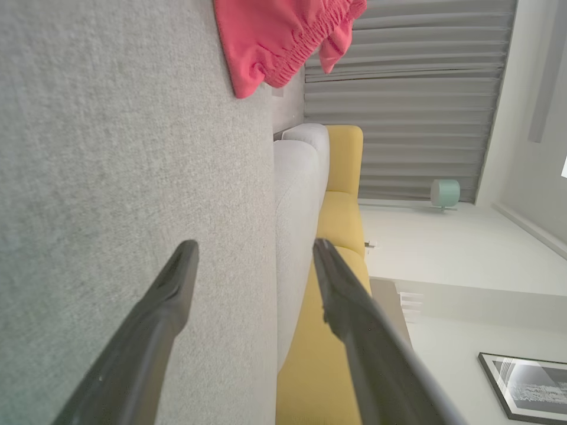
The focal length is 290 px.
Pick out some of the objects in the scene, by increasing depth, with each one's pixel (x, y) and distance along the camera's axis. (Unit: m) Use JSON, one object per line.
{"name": "red cloth garment", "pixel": [269, 41], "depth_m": 0.196}
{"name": "light gray cushion", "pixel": [297, 190], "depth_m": 0.865}
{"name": "yellow sofa", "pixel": [315, 385], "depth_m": 0.876}
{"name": "light gray cushion", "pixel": [316, 135], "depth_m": 1.852}
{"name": "green lamp", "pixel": [445, 194], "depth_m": 2.922}
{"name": "gray curtain", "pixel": [421, 79], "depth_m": 3.110}

